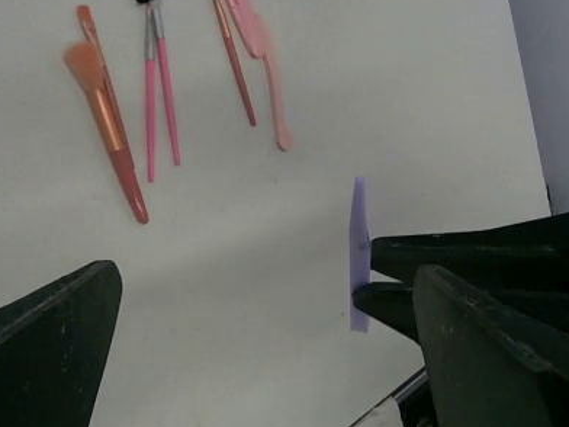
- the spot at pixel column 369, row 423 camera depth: 19.5 in
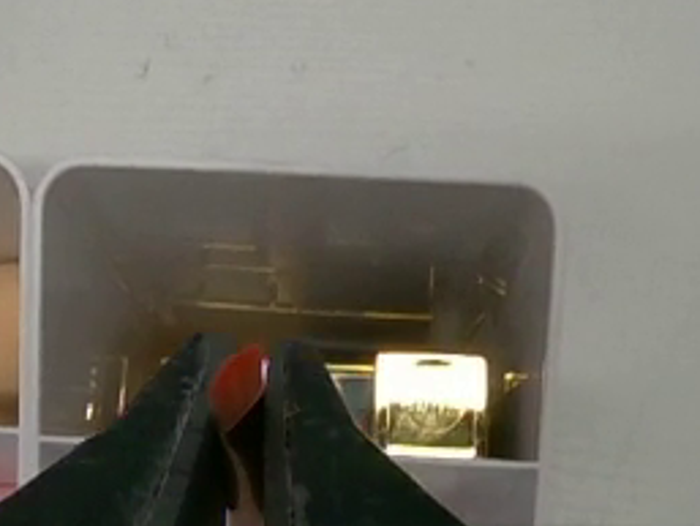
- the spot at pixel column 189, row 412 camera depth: 4.5 in
